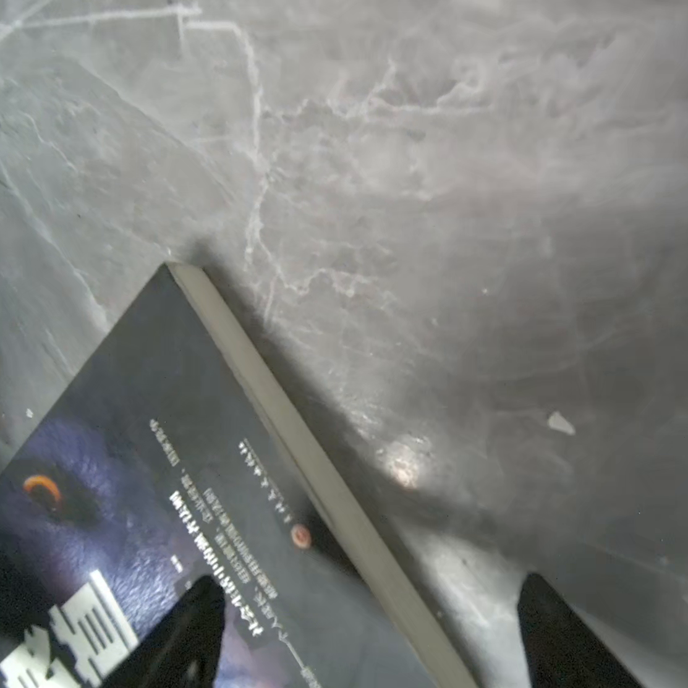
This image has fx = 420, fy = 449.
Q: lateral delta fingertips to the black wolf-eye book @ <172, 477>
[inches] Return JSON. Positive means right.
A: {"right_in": -2.3}
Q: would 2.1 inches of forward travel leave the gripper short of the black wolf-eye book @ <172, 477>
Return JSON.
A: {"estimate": false}
